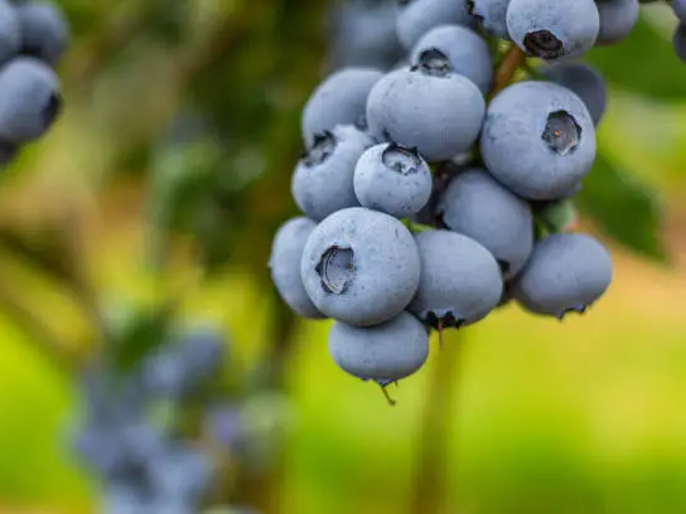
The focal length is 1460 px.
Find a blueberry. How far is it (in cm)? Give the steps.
Position in the image: (361, 266)
Edge pixels: (308, 238), (412, 295)
Apparent size = √((412 - 308)² + (295 - 238)²) = 119 px
True size ≈ 1.5 cm
Depth = focal length × true size / apparent size = 1460 × 1.5 / 119 = 18.4 cm
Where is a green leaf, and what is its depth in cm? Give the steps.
Position in the image: (623, 208)
Edge pixels: (592, 171), (666, 260)
Apparent size = √((666 - 592)² + (260 - 171)²) = 116 px
True size ≈ 2.3 cm
Depth = focal length × true size / apparent size = 1460 × 2.3 / 116 = 28.9 cm
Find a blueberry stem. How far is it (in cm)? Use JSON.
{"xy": [507, 69], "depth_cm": 20.7}
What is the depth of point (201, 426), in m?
0.42
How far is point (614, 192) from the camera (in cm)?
28.2
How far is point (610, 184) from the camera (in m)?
0.28
